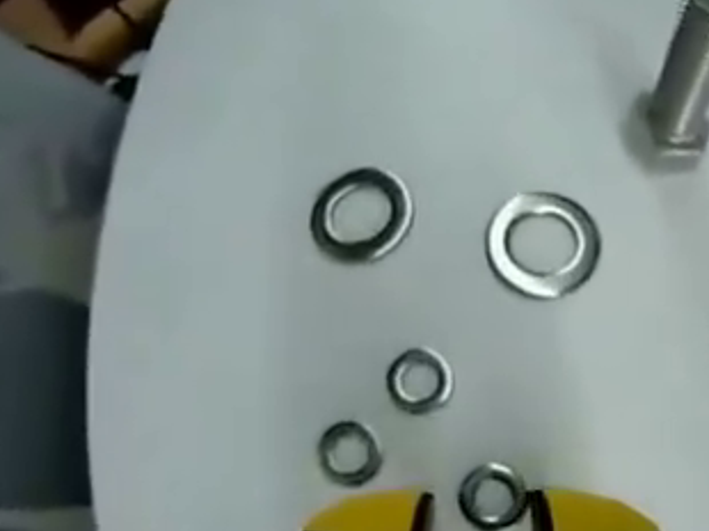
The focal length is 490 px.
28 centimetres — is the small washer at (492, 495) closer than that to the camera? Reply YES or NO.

YES

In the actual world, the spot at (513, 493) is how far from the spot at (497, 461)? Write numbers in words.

one centimetre

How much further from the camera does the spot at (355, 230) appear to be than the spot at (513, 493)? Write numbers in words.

five centimetres

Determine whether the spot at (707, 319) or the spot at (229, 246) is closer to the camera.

the spot at (707, 319)

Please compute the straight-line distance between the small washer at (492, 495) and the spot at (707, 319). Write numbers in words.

eight centimetres

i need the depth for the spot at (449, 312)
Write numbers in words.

fourteen centimetres

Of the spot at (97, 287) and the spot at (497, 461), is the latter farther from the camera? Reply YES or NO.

NO

